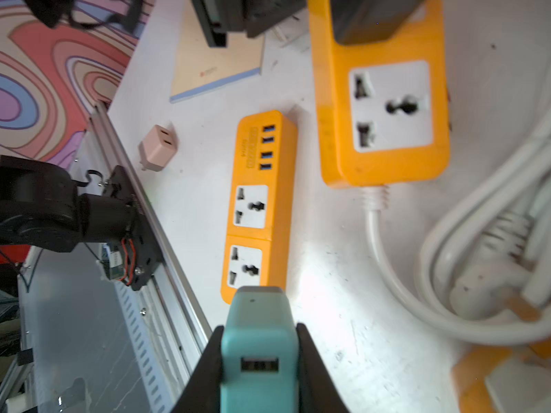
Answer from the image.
Which one is more distant from the lens: the point at [100, 227] or the point at [318, 378]?
point at [100, 227]

Which one is more distant from the lens: the point at [407, 162] or the point at [287, 371]?
point at [407, 162]

Which one is more distant from the lens: the point at [250, 380] or the point at [206, 261]?
point at [206, 261]

Guess how far the point at [21, 264] is from the lens. Answer in millimeters. Leave out the unit.
599

distance from the point at [407, 162] to the point at [318, 378] (millimeters)? Leave out the unit.
87

